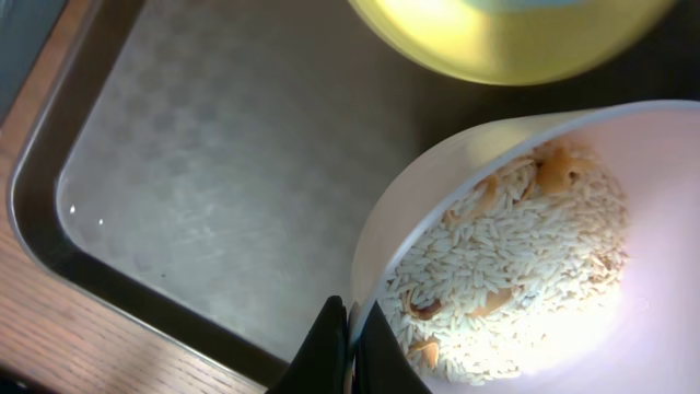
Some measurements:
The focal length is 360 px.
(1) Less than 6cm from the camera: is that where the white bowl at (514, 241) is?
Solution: No
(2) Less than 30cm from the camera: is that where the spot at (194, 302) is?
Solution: Yes
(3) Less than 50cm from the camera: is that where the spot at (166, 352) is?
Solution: Yes
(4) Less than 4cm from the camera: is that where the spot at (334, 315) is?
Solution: No
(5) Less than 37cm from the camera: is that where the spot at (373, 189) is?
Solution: Yes
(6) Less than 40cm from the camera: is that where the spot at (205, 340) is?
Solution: Yes
